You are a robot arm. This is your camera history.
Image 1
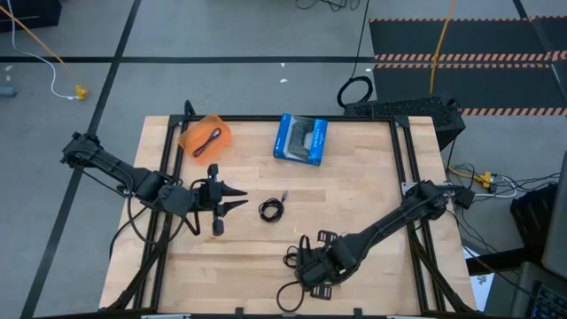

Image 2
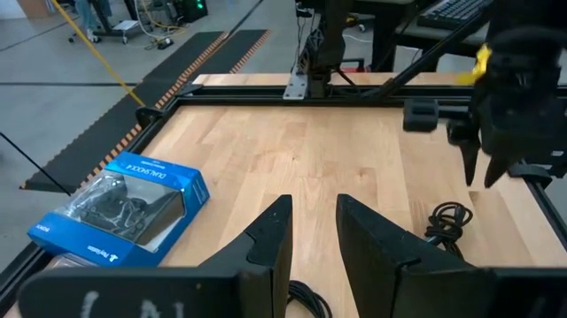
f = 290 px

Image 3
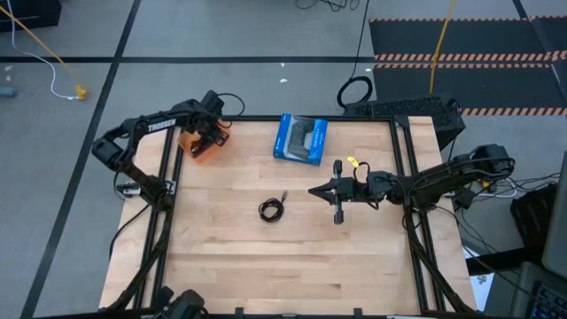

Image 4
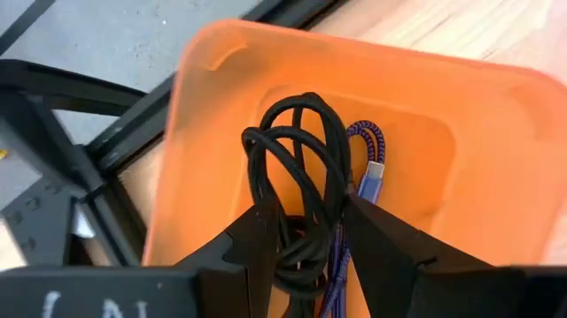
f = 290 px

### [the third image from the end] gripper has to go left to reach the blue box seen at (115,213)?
yes

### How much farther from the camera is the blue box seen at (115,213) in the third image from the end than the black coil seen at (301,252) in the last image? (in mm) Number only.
285

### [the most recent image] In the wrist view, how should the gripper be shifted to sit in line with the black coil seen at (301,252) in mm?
left by 3 / down by 24

